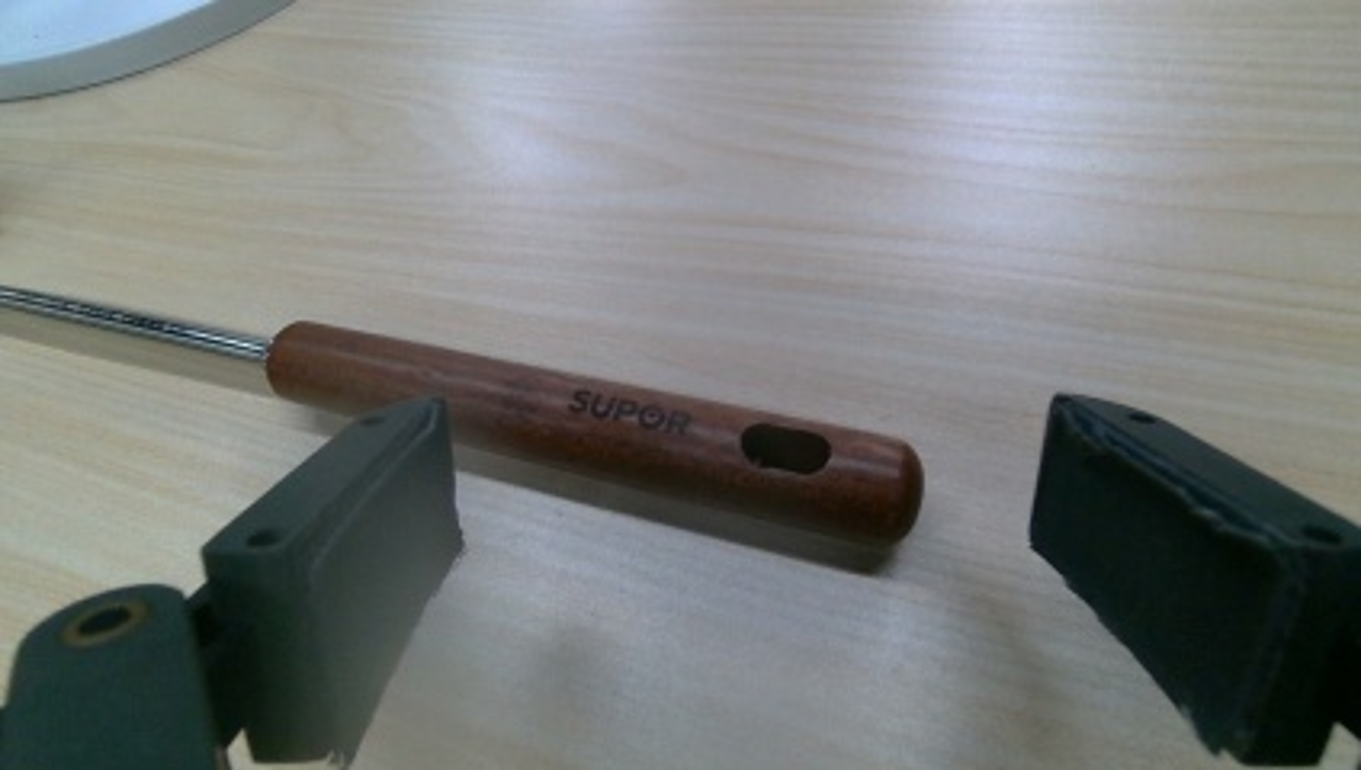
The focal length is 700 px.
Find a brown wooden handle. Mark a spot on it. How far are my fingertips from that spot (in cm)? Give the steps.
Where the fingertips would meet: pixel (734, 425), depth ≈ 11.2 cm
Brown wooden handle: pixel (807, 473), depth ≈ 11.0 cm
Ahead = object depth - fingertip depth = 11.0 - 11.2 = -0.2 cm
Right of the fingertips ≈ 1.1 cm
Down from the fingertips ≈ 0.7 cm
Distance = √(ahead² + right² + down²) = √((-0.2)² + 1.1² + 0.7²) = 1.3 cm
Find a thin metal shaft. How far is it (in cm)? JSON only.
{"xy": [162, 328], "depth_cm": 16.9}
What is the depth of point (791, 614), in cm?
11.4
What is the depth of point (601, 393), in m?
0.12
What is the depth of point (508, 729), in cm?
10.9
